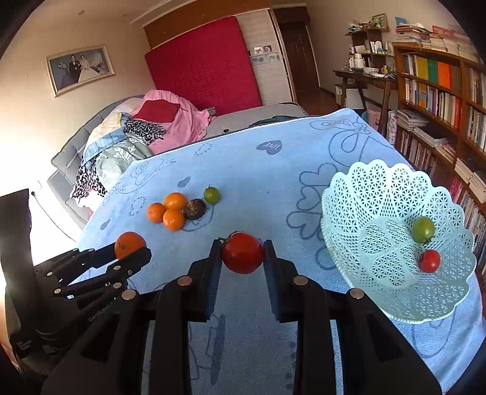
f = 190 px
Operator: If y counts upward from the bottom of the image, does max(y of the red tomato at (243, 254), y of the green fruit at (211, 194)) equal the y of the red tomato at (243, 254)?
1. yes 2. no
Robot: 2.
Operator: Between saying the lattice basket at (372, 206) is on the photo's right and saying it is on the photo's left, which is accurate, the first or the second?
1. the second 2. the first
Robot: 2.
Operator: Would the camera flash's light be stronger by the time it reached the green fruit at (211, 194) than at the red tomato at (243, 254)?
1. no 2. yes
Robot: 1.
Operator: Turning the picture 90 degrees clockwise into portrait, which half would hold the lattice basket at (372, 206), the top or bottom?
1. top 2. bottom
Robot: 2.
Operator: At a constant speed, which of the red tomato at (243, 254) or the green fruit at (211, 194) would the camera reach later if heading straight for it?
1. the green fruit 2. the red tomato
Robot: 1.
